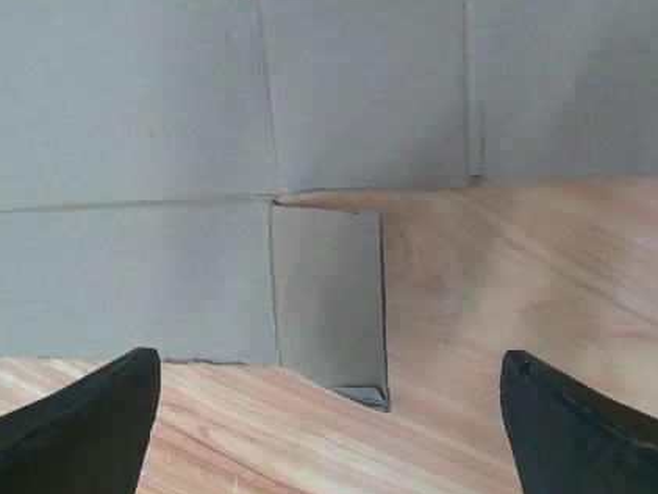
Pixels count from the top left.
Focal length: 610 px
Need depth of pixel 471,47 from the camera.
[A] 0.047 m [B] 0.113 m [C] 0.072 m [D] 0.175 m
D
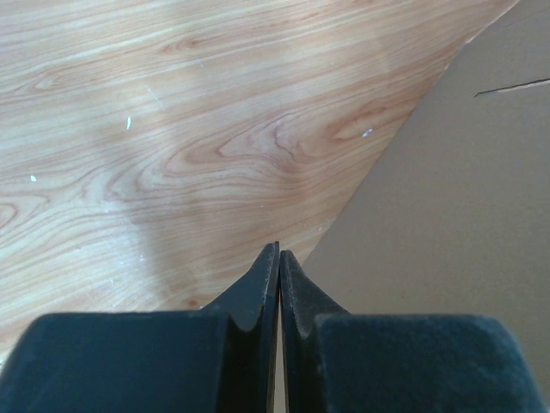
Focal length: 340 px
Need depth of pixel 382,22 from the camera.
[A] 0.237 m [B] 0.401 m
A
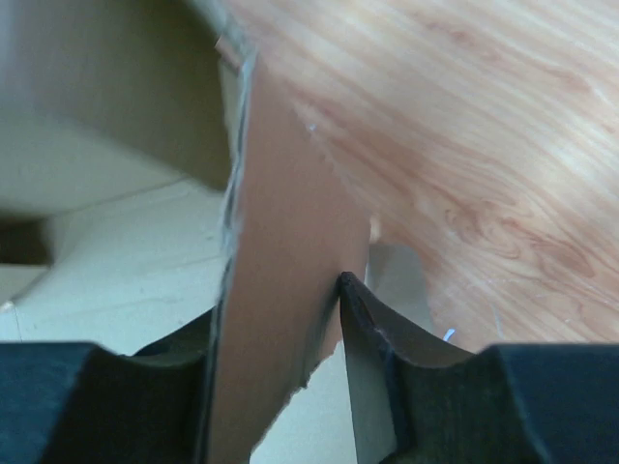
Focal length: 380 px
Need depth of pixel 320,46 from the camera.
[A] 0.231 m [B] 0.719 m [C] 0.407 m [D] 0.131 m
A
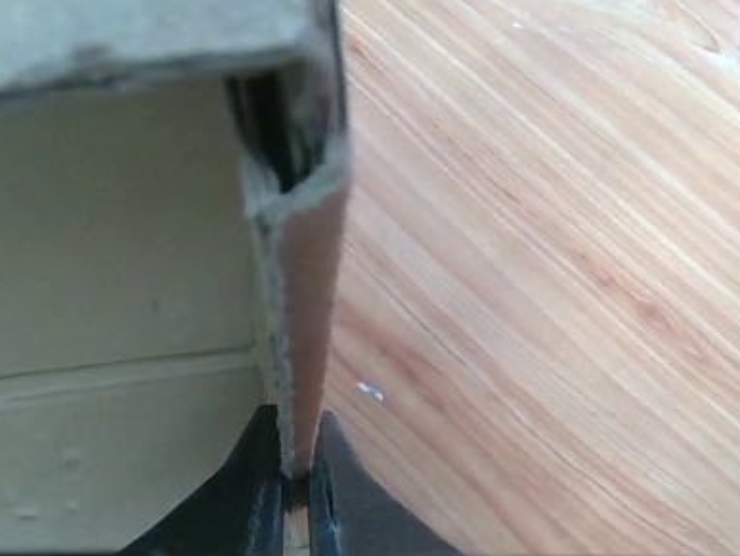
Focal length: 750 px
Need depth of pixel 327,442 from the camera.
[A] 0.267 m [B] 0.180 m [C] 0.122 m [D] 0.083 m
C
